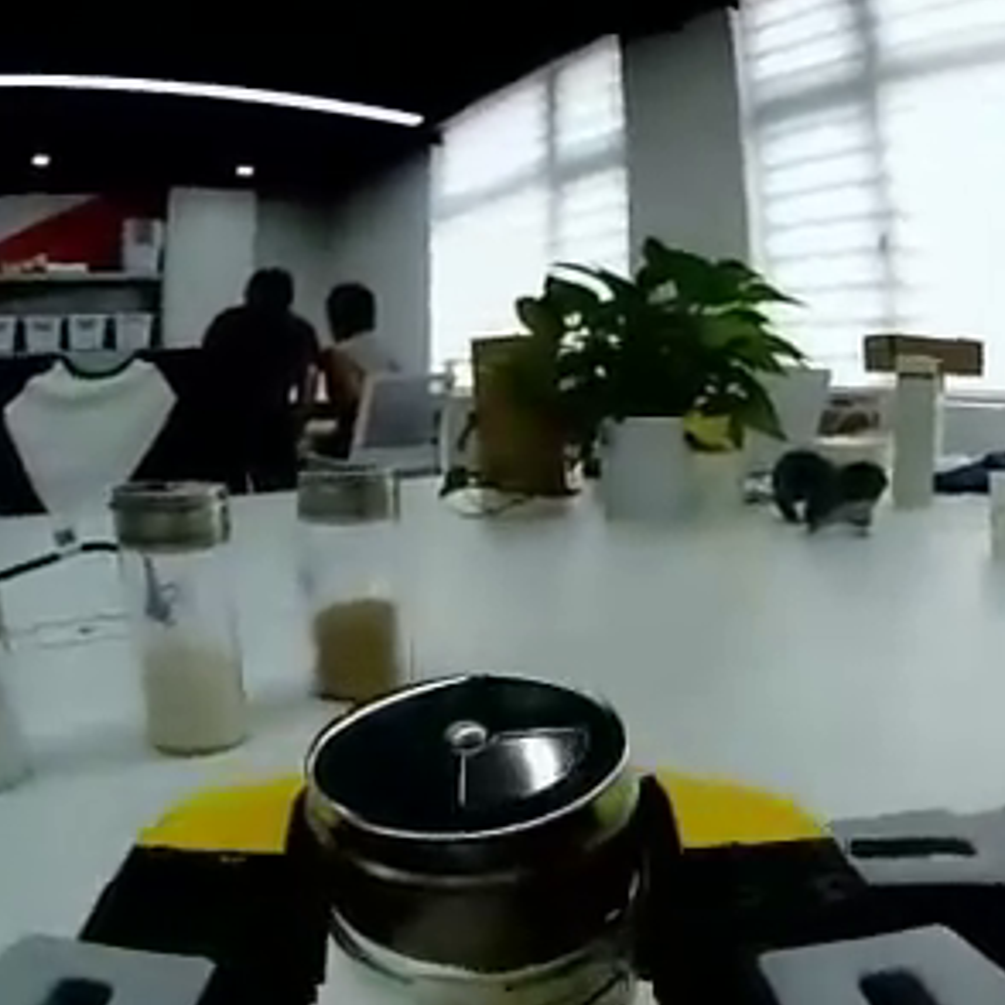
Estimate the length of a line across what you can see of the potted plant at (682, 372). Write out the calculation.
Actual size ≈ 32.7 cm
Opposite edges: (551, 411), (788, 342)
Apparent size = √((788 - 551)² + (411 - 342)²) = 247 px
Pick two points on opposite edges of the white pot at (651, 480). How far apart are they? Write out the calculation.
Actual size ≈ 11.5 cm
Opposite edges: (603, 468), (692, 468)
Apparent size = 692 - 603 = 89 px
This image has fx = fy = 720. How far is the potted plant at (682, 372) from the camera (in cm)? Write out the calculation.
Depth = focal length × actual size / apparent size = 720 × 32.7 / 247 = 95.3 cm
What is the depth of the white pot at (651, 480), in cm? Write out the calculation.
Depth = focal length × actual size / apparent size = 720 × 11.5 / 89 = 93.0 cm
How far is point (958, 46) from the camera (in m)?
1.703
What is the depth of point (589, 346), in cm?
93.7
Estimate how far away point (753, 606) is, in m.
0.519
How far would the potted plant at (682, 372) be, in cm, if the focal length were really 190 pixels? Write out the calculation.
Depth = focal length × actual size / apparent size = 190 × 32.7 / 247 = 25.2 cm
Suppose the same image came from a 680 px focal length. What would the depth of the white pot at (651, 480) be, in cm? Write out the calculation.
Depth = focal length × actual size / apparent size = 680 × 11.5 / 89 = 87.9 cm
